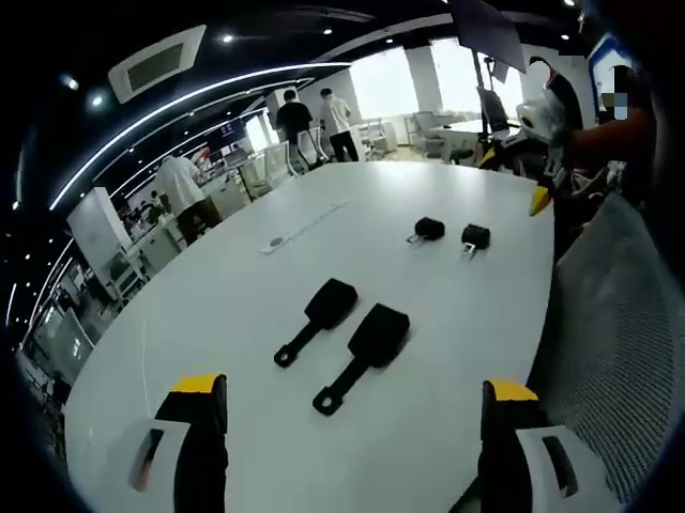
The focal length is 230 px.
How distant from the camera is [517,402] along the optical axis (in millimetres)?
64

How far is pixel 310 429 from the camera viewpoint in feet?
0.707

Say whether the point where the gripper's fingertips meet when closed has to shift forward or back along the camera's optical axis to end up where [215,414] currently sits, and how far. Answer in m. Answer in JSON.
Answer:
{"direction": "back", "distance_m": 0.052}

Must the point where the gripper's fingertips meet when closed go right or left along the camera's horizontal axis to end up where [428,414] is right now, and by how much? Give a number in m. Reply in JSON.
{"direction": "right", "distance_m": 0.081}

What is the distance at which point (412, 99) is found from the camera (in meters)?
3.510

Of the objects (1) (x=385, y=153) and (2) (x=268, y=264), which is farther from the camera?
(1) (x=385, y=153)

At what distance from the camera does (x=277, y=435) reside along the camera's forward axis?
213 millimetres

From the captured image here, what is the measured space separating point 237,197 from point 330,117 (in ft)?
6.455

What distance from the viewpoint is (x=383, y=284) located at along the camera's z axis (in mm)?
375

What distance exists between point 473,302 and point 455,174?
2.000ft

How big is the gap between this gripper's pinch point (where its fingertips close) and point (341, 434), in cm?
15.3

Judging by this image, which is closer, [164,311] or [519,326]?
[519,326]

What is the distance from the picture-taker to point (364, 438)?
0.642ft

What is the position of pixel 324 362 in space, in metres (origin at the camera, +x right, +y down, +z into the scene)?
(-0.035, 0.124, 0.287)

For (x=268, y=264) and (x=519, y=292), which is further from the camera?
(x=268, y=264)

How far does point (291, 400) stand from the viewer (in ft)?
0.822

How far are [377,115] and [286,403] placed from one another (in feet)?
17.557

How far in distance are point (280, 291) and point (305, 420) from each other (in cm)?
26.5

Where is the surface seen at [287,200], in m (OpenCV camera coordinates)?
(-0.277, -0.308, 0.925)

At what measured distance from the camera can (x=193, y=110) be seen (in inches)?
138.91

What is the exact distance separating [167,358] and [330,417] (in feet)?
1.325

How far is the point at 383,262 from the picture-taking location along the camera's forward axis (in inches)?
16.61

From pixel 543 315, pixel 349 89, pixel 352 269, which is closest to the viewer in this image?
pixel 543 315

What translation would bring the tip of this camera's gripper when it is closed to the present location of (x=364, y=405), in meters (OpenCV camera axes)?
(0.012, 0.097, 0.113)

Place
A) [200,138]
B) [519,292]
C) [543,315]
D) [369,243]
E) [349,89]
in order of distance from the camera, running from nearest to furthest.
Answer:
[543,315], [519,292], [369,243], [349,89], [200,138]

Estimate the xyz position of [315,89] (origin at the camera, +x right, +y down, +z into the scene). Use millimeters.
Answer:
(-931, -4727, 4418)

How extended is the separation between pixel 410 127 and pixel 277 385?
14.298 ft
